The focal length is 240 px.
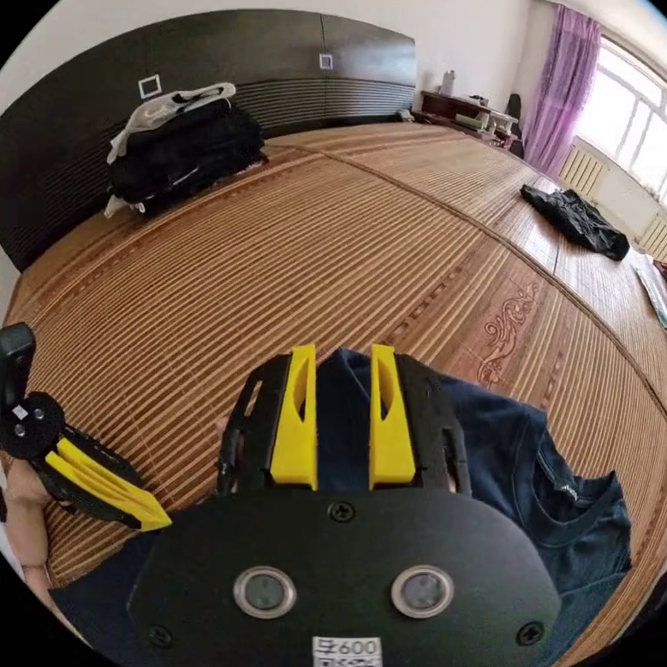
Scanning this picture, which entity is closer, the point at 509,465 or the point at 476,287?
the point at 509,465

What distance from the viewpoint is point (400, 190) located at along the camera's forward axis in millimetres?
458

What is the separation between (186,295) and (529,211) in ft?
2.72

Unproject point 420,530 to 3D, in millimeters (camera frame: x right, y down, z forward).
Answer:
(18, 43, 40)

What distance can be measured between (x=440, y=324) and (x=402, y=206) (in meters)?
0.27

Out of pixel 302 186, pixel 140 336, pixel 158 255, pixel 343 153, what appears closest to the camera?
pixel 140 336

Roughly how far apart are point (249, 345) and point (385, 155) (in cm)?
68.9

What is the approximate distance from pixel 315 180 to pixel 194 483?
581mm

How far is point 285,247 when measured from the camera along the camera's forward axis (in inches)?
14.22

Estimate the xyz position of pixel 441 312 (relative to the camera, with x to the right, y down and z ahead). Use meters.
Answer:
(0.141, -0.026, 0.296)

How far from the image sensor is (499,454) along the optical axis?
200mm

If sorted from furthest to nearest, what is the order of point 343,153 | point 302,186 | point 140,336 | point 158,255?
point 343,153, point 302,186, point 158,255, point 140,336

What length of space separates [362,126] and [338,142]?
0.47 meters

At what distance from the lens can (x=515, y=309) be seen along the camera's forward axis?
0.979 ft

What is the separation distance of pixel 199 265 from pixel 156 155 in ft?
0.90

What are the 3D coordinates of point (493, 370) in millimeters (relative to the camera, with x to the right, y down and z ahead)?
(195, 48, 255)

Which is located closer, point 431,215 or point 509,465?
point 509,465

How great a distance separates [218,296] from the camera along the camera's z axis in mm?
311

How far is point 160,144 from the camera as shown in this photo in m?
0.31

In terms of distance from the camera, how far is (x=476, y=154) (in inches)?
29.18

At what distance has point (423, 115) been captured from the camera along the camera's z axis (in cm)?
118.6

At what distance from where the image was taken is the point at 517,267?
1.123 feet

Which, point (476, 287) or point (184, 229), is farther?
point (184, 229)
